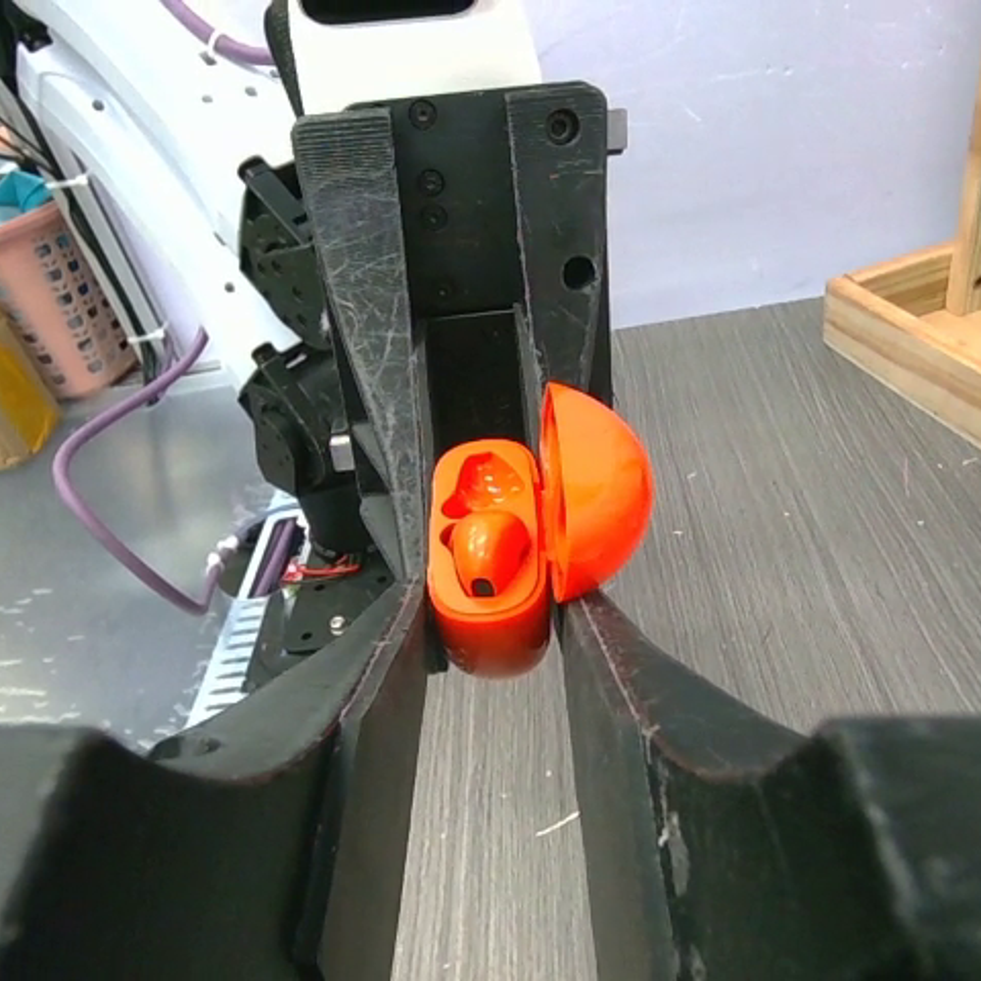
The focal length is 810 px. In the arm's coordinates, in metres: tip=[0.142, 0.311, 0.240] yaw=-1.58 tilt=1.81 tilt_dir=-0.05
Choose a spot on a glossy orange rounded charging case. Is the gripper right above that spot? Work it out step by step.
Glossy orange rounded charging case: at (528, 536)
Going straight down, the gripper lands at: (494, 595)
Offset right in the picture ≈ 0.008 m
Offset up in the picture ≈ -0.003 m
Picture right, in the arm's axes = (cos(yaw), sin(yaw)) = (cos(-1.58), sin(-1.58)) = (-0.009, -1.000)
Picture up, in the arm's axes = (-sin(yaw), cos(yaw)) = (1.000, -0.009)
Move = offset right × picture right + offset up × picture up = 0.008 × (-0.009, -1.000) + (-0.003) × (1.000, -0.009) = (-0.003, -0.008) m
Target = tip + move = (0.142, 0.311) + (-0.003, -0.008) = (0.139, 0.303) m
Distance to move = √((-0.003)² + (-0.008)²) = 0.009 m
Lined up (within 0.02 m)? 0.009 < 0.02, so yes
